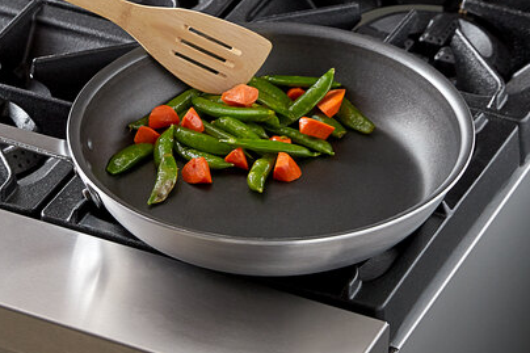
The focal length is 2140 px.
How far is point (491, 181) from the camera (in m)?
1.84
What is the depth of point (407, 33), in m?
2.04
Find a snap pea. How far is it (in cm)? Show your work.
Pixel: (234, 110)
Edges: (192, 103), (277, 118)
Size in pixels = √((277 - 192)² + (118 - 103)²) = 86 px
Actual size ≈ 7.5 cm
Depth = focal length × actual size / size in pixels = 2140 × 7.5 / 86 = 186.6 cm
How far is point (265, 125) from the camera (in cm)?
185.2
